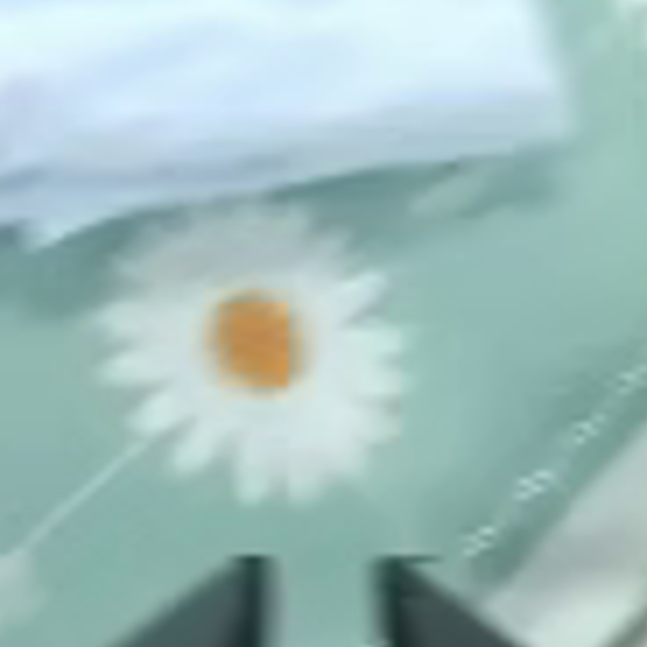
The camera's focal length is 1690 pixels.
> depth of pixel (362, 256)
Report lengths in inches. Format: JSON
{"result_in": 26.0}
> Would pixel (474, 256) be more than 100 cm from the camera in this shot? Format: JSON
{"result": false}
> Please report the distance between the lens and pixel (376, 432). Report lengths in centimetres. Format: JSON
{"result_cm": 64.3}
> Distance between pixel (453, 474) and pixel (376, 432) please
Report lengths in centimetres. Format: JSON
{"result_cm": 3.7}
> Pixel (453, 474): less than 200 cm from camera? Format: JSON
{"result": true}
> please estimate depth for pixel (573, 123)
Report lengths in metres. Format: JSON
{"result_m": 0.726}
